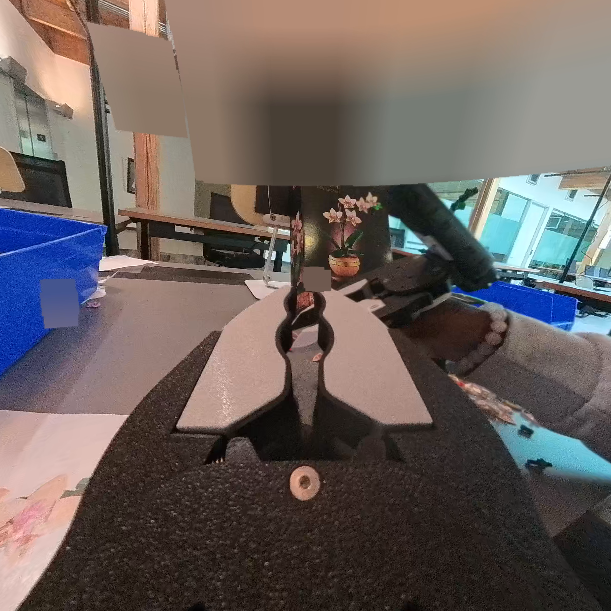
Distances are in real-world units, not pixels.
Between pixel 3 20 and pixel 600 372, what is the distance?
6.417 m

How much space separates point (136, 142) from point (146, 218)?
1.246 metres

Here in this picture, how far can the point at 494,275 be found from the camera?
0.215m

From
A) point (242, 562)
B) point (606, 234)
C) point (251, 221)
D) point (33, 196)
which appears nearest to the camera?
point (242, 562)

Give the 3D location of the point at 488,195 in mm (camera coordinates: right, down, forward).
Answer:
(2994, -1792, 4191)

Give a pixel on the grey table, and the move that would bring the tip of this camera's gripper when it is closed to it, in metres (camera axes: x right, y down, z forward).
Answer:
(149, 330), offset (-0.195, 0.040, 0.175)

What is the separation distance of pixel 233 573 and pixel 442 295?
211mm

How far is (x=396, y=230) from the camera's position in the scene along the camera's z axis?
138.34 inches

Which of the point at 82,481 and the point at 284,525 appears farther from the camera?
the point at 82,481

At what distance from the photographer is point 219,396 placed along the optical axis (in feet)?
0.234

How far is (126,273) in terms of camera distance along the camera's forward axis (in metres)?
0.532

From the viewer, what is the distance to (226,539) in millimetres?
43

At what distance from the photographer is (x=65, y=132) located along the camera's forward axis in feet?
15.978

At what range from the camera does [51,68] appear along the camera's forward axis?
4517 mm

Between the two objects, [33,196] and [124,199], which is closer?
[33,196]

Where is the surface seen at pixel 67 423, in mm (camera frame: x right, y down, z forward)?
(-162, 80, 175)

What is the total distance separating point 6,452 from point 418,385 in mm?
228

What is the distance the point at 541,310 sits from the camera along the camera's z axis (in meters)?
0.481
